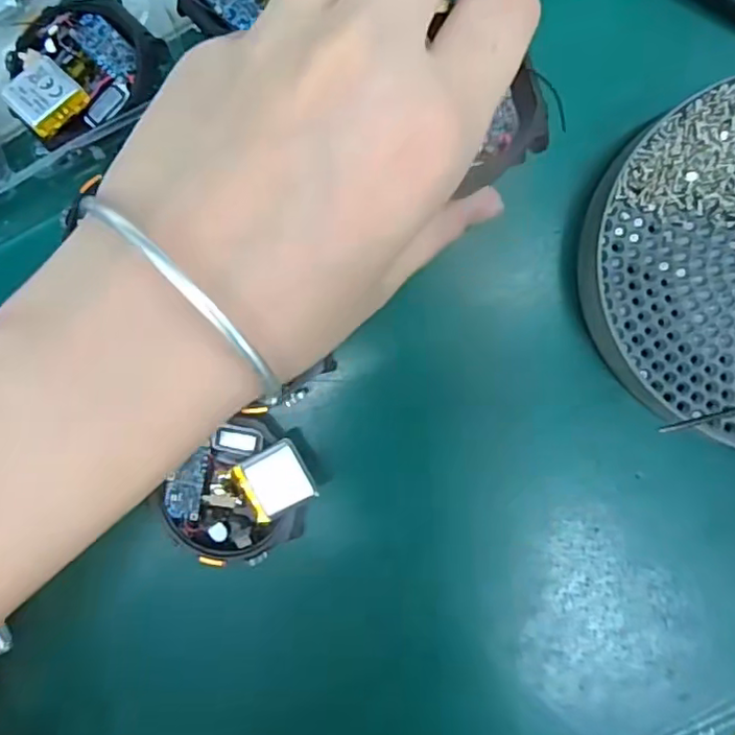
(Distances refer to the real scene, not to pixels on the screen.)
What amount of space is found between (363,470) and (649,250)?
144 millimetres

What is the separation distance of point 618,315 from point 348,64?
13.0 centimetres

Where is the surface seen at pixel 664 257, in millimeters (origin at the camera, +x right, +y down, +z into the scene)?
(91, -36, 201)

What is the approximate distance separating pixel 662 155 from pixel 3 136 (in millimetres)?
220

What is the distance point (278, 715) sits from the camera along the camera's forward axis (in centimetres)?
26.3

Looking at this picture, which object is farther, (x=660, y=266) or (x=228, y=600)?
(x=228, y=600)

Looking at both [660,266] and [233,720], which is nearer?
[660,266]

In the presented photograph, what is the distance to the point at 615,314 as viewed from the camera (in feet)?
0.66

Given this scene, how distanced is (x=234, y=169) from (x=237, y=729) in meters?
0.24

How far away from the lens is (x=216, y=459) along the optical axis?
0.676 ft

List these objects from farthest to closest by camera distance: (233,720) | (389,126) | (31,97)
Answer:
(233,720)
(31,97)
(389,126)

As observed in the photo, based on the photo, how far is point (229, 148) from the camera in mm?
116

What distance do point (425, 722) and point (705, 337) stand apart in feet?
0.62

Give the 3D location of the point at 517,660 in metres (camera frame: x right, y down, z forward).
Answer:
(0.058, 0.118, 0.269)

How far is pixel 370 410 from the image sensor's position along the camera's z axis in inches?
10.77

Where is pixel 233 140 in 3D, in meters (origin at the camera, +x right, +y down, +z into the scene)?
(-0.027, -0.045, 0.115)

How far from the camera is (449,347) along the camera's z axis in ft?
0.88

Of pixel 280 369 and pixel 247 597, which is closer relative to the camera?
pixel 280 369

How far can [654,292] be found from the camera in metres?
0.20

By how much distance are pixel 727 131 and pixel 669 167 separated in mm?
18

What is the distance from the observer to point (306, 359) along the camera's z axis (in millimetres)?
140

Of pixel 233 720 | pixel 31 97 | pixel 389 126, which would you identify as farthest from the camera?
pixel 233 720

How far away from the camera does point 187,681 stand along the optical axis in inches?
9.88
